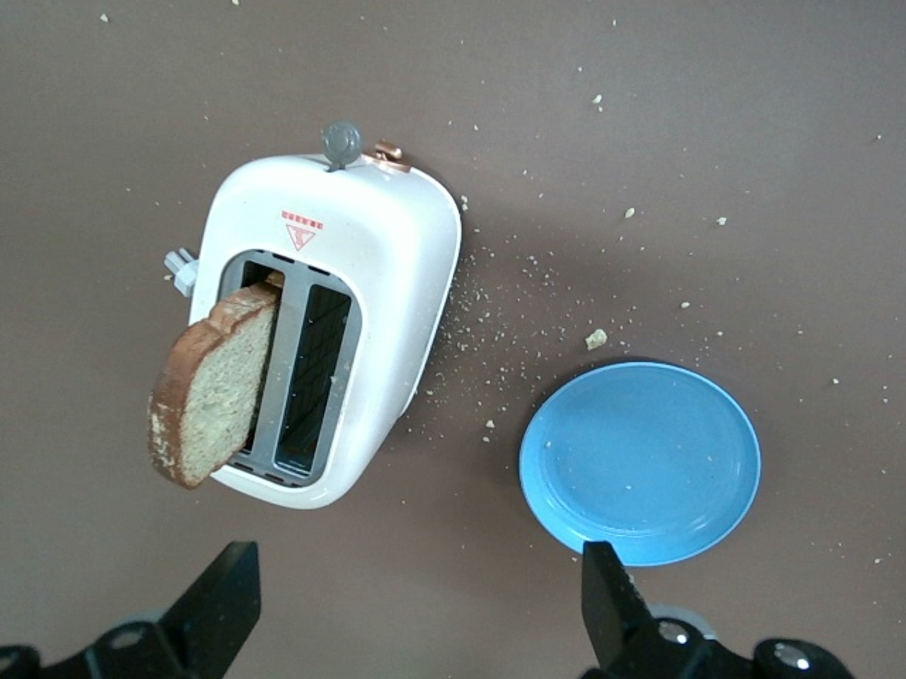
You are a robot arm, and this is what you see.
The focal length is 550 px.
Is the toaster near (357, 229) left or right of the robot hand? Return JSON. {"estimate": "left"}
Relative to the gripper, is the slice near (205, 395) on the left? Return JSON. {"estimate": true}
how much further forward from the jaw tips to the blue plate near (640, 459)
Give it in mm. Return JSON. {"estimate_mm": 318}
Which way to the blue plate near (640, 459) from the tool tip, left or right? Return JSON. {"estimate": "right"}
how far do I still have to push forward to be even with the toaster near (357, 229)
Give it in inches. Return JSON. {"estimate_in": 5.6}
